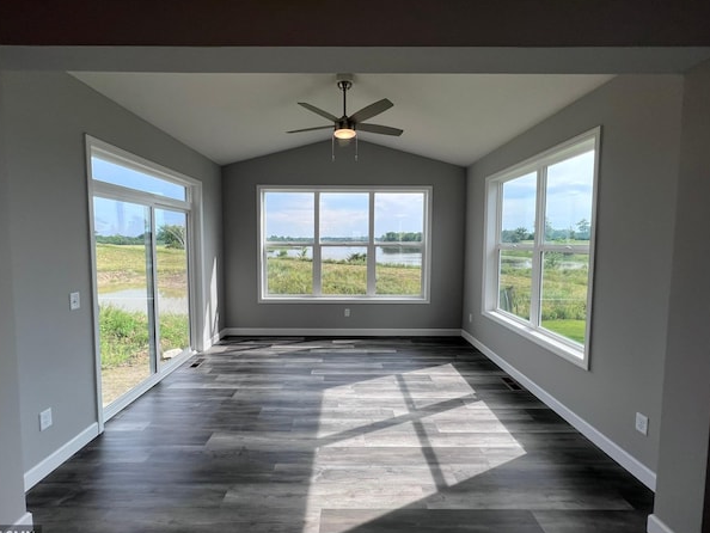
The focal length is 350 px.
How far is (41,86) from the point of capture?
6.66 feet

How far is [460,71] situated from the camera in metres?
1.58

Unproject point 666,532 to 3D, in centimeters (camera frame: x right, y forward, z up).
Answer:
(146, 171, -125)

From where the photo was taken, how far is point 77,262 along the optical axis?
2360mm

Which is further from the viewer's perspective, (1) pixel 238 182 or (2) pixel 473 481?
(1) pixel 238 182

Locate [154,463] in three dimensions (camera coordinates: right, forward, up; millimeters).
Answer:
(-1307, 2263, -1279)

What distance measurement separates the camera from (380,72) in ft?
5.22

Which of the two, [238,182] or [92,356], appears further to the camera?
[238,182]

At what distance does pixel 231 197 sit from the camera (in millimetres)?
5093

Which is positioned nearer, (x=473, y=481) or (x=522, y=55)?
(x=522, y=55)

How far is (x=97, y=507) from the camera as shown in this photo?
1.89 metres

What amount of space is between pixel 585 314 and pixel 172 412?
3434 millimetres

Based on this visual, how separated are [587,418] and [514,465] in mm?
803

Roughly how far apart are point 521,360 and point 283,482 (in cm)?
263

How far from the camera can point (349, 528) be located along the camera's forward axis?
1780 millimetres

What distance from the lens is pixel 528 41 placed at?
54.7 inches

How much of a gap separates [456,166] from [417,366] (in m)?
2.98

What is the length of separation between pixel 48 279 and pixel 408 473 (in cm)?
255

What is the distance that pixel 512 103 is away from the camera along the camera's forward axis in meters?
2.96

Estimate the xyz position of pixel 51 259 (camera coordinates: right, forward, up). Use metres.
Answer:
(-1.91, 2.15, 0.04)

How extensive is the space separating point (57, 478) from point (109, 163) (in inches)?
88.4

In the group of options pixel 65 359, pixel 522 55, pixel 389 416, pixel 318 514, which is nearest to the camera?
pixel 522 55

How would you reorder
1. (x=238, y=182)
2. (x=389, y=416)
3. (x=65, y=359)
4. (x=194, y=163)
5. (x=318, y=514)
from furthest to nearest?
(x=238, y=182) > (x=194, y=163) > (x=389, y=416) > (x=65, y=359) > (x=318, y=514)
